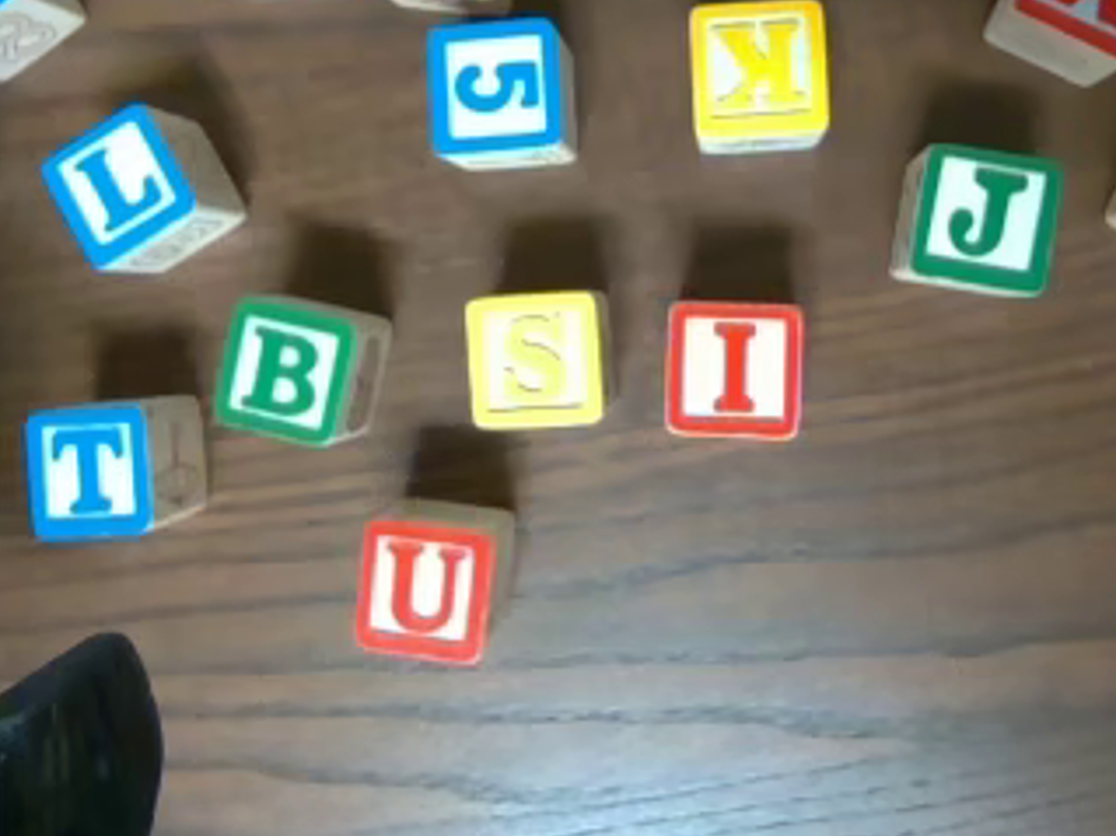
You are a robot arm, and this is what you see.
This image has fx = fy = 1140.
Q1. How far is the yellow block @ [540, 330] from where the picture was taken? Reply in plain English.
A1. The camera sees the yellow block @ [540, 330] at a depth of 260 millimeters.

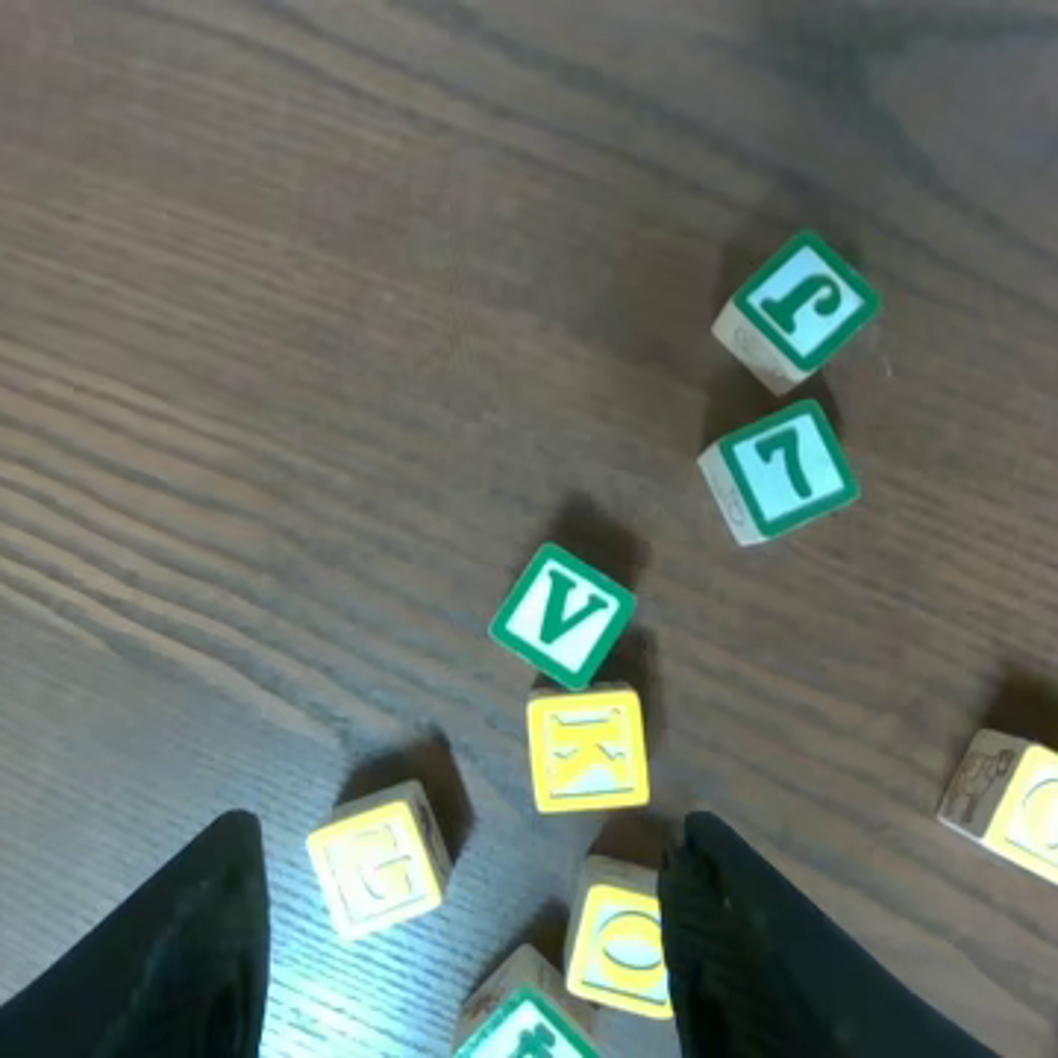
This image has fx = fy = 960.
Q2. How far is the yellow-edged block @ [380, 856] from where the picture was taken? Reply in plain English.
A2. The camera sees the yellow-edged block @ [380, 856] at a depth of 257 millimeters.

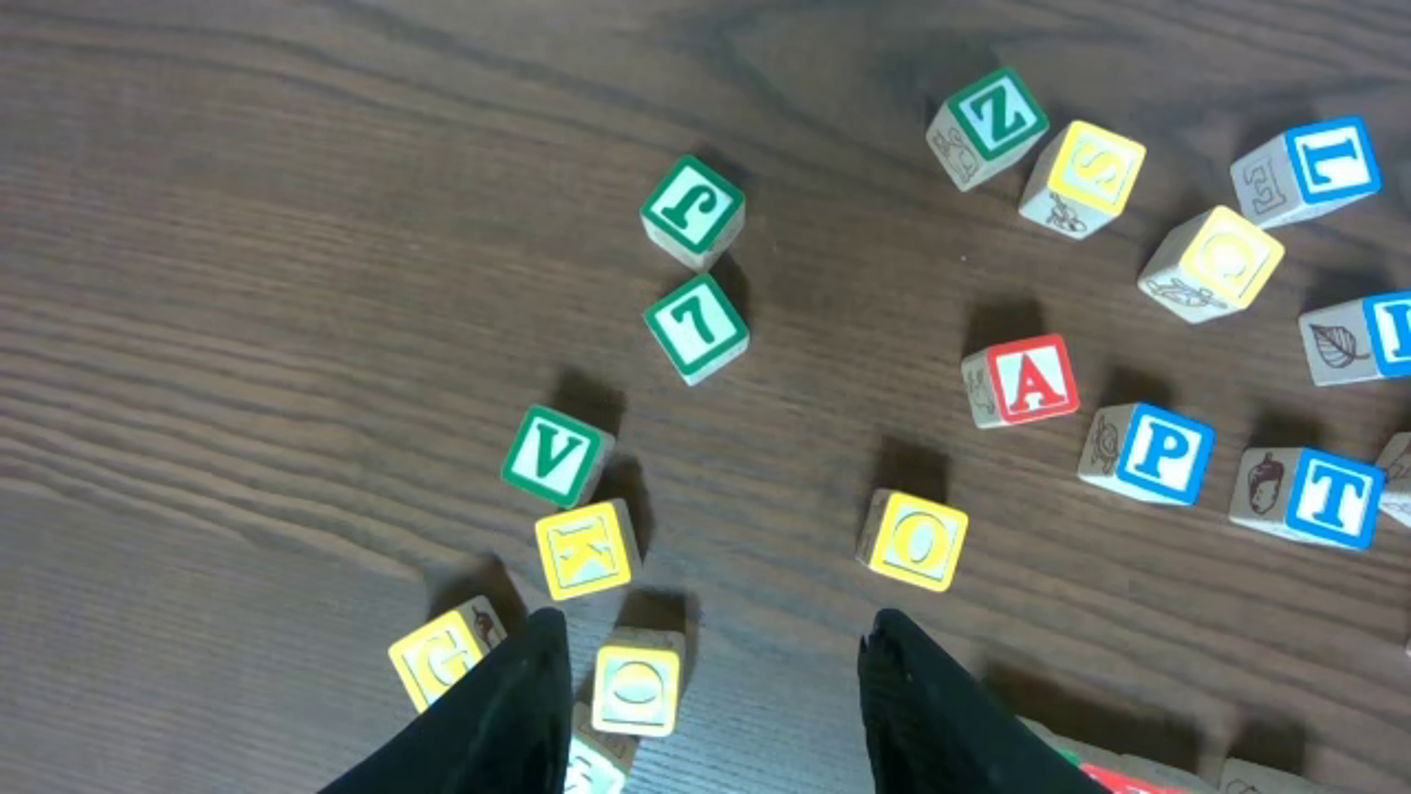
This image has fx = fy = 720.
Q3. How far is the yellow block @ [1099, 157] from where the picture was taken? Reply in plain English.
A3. The camera sees the yellow block @ [1099, 157] at a depth of 269 millimeters.

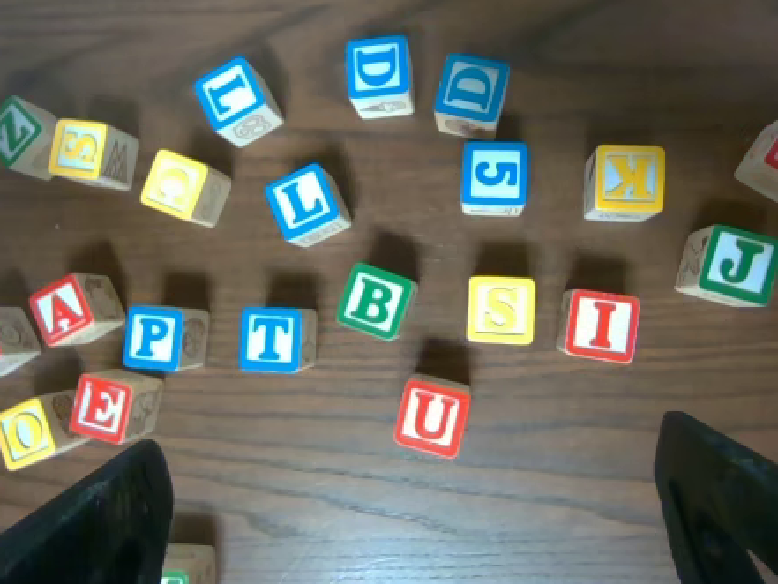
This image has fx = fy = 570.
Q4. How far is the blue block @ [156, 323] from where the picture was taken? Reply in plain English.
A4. The camera sees the blue block @ [156, 323] at a depth of 286 millimeters.

